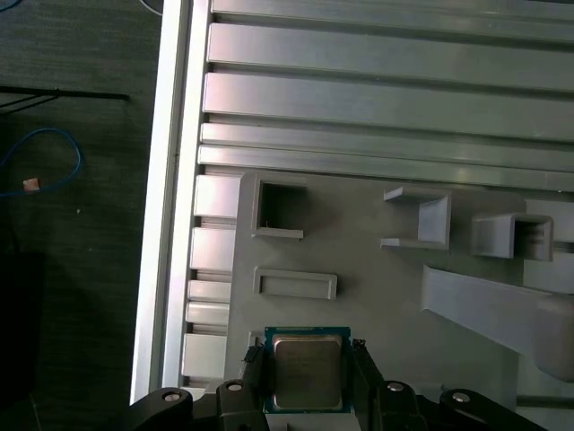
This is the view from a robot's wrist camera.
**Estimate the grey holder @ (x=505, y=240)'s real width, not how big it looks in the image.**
2.9 centimetres

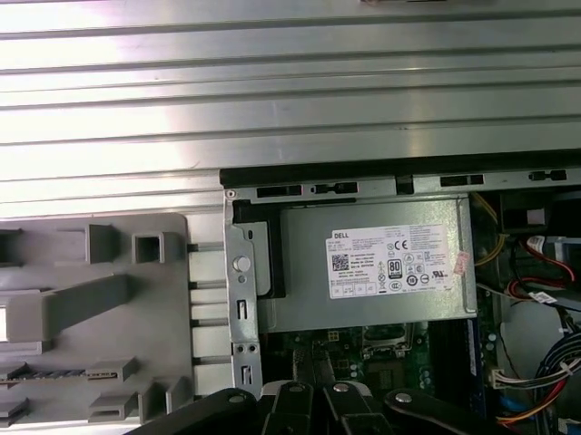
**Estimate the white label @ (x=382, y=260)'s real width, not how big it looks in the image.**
4.3 centimetres

